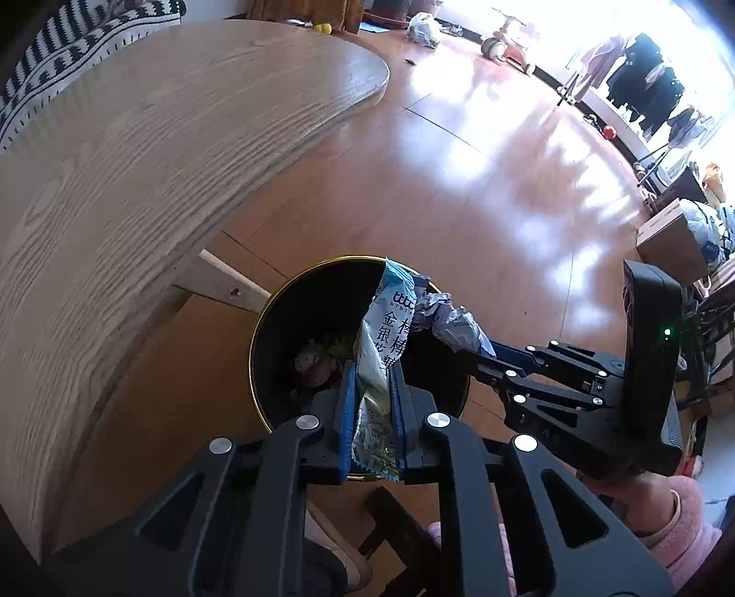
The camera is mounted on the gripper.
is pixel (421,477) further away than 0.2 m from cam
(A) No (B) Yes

(A) No

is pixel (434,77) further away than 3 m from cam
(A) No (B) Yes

(A) No

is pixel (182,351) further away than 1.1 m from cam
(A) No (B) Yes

(A) No

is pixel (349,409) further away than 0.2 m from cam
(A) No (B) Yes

(A) No

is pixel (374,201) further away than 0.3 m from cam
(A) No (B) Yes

(B) Yes

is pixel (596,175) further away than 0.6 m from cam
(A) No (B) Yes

(B) Yes

